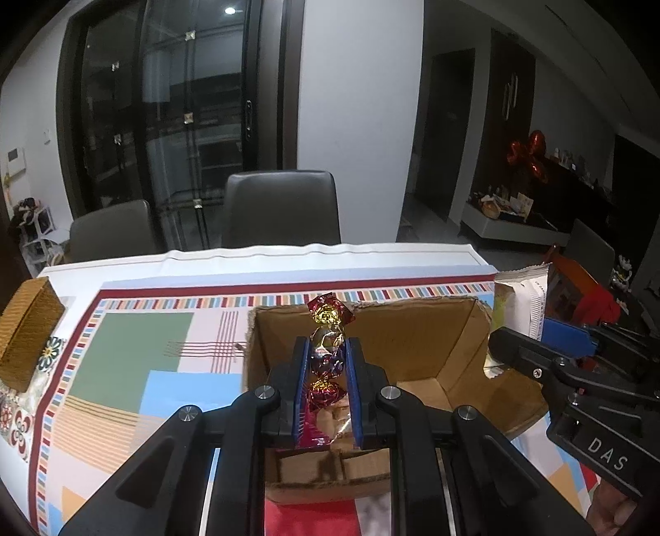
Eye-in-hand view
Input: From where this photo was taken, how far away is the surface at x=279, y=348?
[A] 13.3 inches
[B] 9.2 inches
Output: B
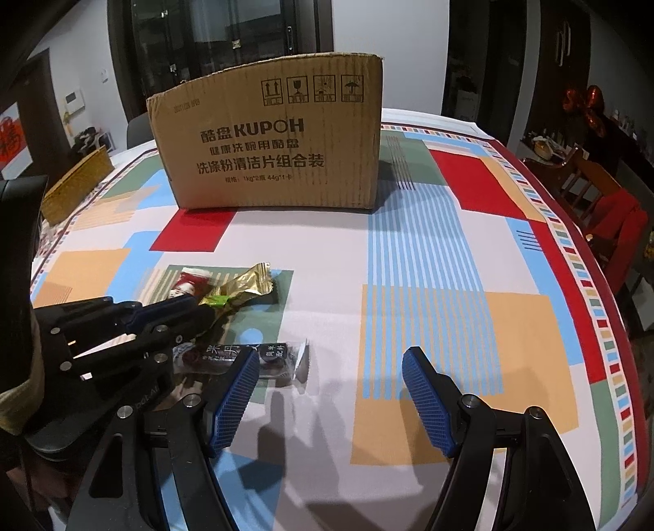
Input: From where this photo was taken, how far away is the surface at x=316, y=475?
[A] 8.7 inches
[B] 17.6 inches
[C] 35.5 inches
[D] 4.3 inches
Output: D
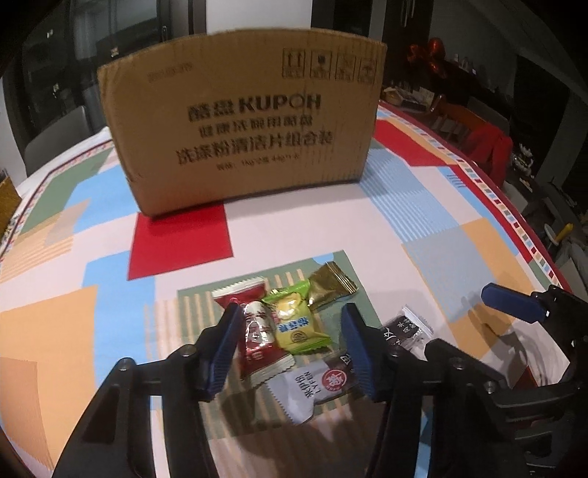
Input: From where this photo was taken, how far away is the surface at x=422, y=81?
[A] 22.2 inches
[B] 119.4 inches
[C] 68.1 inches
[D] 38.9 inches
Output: C
